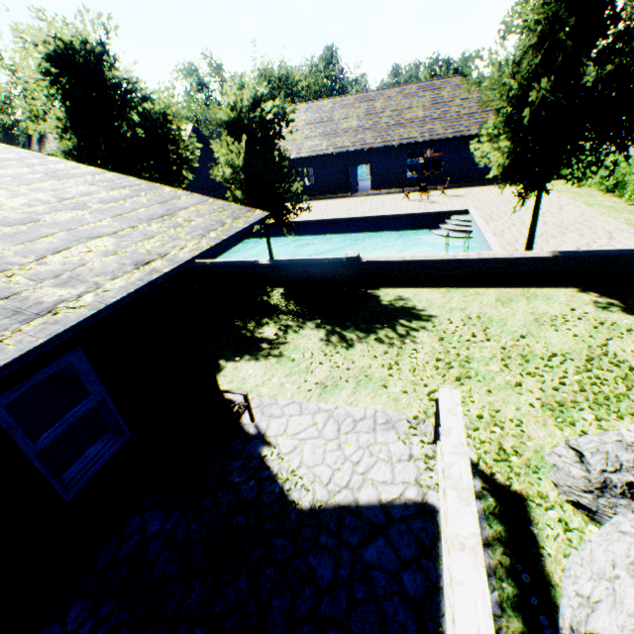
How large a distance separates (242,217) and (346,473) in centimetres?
420

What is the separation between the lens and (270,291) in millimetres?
11273

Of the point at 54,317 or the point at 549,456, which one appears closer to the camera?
the point at 54,317

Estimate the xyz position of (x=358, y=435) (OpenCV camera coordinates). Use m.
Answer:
(0.70, 2.01, 5.38)

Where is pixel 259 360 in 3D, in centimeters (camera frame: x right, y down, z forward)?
(-140, 104, 768)

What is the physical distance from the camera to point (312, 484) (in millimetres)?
4703

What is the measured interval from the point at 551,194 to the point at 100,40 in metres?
22.7

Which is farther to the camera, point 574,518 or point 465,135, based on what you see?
point 465,135

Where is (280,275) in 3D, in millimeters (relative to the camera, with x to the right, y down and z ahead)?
(-1342, -1526, 11766)

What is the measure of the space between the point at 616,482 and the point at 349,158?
93.0 ft

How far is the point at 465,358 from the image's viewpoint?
6.79 metres

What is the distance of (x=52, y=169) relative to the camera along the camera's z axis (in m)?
5.22

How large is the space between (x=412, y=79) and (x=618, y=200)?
165 ft

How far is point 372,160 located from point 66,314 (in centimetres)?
2878

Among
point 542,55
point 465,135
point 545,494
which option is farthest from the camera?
point 465,135

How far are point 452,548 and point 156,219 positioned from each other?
4.94 m

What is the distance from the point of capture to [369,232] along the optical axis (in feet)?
66.3

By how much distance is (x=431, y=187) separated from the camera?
1028 inches

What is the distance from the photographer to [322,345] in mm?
7902

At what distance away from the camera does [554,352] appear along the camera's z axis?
6605mm

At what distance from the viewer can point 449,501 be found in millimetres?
3203

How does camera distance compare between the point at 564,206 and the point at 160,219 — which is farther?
the point at 564,206

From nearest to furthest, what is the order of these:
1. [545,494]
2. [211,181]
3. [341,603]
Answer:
[341,603]
[545,494]
[211,181]
